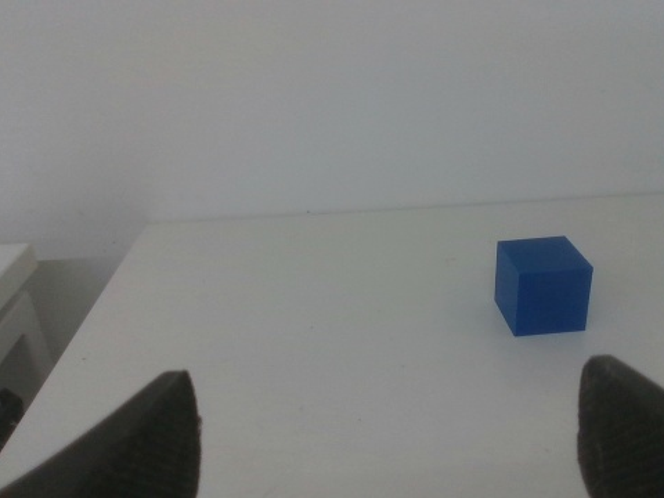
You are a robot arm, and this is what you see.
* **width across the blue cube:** 7 centimeters.
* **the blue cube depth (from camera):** 42 centimeters.
